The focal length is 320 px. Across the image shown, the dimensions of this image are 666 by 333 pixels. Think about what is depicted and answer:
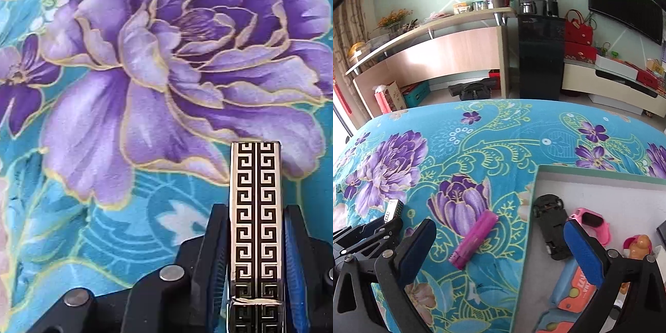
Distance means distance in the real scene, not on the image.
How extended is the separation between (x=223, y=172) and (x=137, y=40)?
9.9 centimetres

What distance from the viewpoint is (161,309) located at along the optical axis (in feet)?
0.236

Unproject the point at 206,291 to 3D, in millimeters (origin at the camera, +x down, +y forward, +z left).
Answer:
(34, 80, -9)

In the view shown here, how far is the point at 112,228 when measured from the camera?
136 millimetres

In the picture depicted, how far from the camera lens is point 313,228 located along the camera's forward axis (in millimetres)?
117

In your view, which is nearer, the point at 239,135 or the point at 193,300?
the point at 193,300

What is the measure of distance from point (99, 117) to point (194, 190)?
0.214ft

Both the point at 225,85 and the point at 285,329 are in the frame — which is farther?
the point at 225,85

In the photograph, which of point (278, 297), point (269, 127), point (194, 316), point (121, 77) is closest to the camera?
point (194, 316)

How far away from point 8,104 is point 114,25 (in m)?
0.085

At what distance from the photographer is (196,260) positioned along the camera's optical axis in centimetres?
9.5

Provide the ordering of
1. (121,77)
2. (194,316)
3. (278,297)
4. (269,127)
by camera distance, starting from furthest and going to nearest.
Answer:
(121,77) → (269,127) → (278,297) → (194,316)

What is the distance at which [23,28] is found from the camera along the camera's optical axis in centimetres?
20.8

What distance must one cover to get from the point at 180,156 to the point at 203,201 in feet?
0.081

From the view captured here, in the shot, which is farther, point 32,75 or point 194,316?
point 32,75

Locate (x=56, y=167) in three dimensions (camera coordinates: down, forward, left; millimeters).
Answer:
(2, 156, 57)

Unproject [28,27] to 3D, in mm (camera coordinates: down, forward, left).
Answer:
(-98, 207, 111)

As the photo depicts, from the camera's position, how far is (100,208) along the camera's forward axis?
142 mm

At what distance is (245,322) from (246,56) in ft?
0.432

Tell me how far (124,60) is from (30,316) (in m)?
0.143

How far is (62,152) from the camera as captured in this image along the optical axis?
159 mm

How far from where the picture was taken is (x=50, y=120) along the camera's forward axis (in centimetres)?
16.9

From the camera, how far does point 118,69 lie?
0.565 feet
